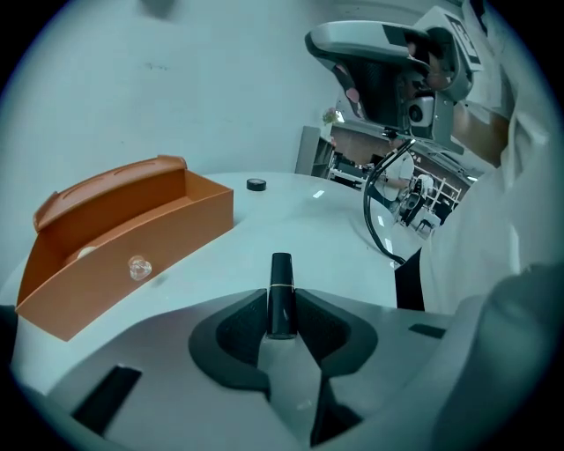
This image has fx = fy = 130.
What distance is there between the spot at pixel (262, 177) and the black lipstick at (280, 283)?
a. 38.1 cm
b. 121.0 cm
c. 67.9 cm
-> a
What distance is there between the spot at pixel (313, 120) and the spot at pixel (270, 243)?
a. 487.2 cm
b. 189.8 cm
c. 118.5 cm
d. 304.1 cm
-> c
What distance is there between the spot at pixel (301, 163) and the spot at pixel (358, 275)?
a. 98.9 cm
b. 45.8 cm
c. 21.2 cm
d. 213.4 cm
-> a
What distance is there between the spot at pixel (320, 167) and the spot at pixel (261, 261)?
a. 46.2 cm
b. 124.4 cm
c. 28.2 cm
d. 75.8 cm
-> b
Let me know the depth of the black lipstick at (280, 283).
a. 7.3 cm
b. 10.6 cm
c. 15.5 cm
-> b
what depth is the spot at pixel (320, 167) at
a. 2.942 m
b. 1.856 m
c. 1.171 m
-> c
